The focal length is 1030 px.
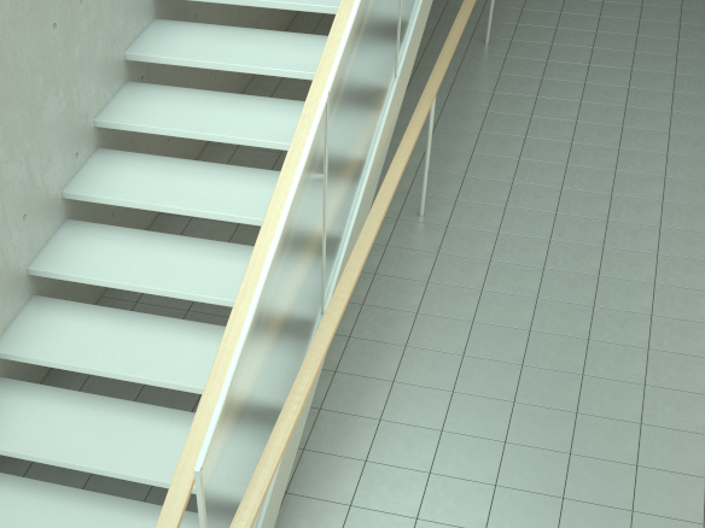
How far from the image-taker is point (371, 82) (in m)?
5.30

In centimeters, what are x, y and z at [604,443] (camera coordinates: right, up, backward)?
(127, -89, -525)

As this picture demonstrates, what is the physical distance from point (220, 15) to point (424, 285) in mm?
2640

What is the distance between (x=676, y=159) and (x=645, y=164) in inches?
9.1

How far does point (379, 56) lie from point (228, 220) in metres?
1.04

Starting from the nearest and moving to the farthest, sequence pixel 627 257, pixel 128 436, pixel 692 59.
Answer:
pixel 128 436 → pixel 627 257 → pixel 692 59

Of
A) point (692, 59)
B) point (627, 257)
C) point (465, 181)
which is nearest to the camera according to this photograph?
point (627, 257)

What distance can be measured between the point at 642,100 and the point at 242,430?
5.54 metres

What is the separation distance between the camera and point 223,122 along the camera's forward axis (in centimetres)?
590

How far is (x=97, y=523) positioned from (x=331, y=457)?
4.11ft

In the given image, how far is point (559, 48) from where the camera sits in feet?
30.2

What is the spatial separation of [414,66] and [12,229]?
14.9 feet

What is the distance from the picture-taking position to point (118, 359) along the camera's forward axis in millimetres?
4927

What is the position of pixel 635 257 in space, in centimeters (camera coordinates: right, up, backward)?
(172, 1, -668)

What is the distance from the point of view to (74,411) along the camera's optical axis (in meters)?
4.84

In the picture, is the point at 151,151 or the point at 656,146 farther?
the point at 656,146

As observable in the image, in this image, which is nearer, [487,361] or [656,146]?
[487,361]

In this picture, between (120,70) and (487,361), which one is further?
(120,70)

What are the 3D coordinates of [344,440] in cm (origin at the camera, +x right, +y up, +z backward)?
(-3, -87, -520)

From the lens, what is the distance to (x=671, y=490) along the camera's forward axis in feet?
16.3

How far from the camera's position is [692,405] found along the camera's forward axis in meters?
5.52

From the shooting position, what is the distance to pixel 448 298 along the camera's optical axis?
6276 mm

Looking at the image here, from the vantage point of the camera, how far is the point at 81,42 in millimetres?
5686
